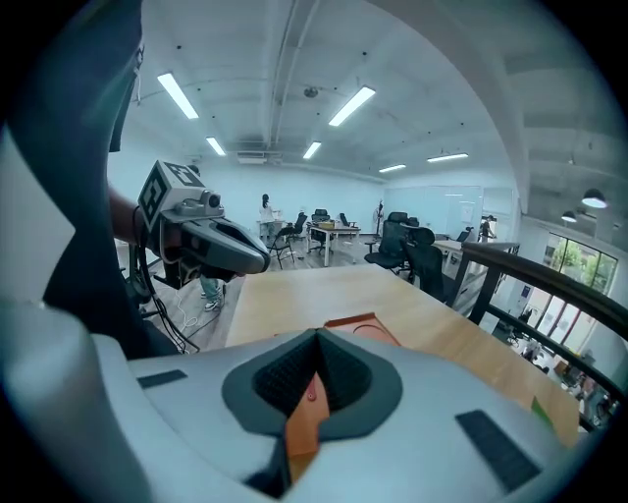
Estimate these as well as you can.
- d_depth(pixel (x=253, y=219), the box seen at (x=362, y=324)) (m): 4.75
- how much farther pixel (x=285, y=172) is than pixel (x=412, y=266) (m): 3.57
- pixel (x=310, y=252) distance to camera (m): 3.95
- pixel (x=396, y=136) depth (from camera) (m): 3.50
- pixel (x=429, y=292) distance from viewpoint (m): 1.22
- pixel (x=386, y=254) distance from viewpoint (m): 2.34
- the box seen at (x=362, y=324) ↔ pixel (x=412, y=266) distance (m): 1.38
